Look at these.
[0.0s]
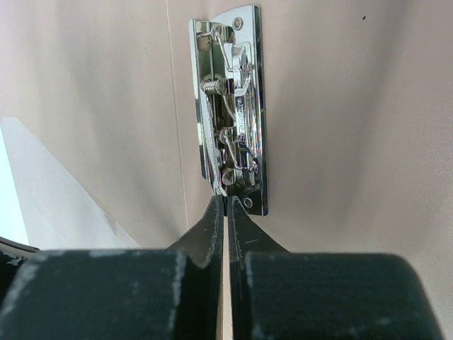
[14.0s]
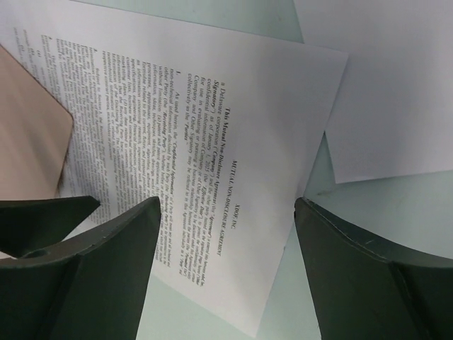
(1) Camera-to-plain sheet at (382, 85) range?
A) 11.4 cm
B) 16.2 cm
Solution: A
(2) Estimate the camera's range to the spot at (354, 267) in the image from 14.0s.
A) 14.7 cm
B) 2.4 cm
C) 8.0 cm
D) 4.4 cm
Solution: C
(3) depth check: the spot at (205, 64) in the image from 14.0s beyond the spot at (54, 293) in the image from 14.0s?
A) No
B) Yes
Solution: B
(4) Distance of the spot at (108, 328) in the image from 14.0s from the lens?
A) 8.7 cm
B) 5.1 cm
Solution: A
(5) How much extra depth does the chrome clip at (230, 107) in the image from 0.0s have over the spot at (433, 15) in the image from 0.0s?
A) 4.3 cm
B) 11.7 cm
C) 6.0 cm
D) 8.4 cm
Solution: A
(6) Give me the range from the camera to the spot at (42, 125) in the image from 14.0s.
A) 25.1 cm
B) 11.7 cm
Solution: A
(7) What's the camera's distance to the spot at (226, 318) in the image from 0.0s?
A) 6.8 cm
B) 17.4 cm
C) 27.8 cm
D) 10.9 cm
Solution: B
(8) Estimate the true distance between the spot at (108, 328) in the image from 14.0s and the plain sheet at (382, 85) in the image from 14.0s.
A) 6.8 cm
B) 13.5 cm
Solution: B
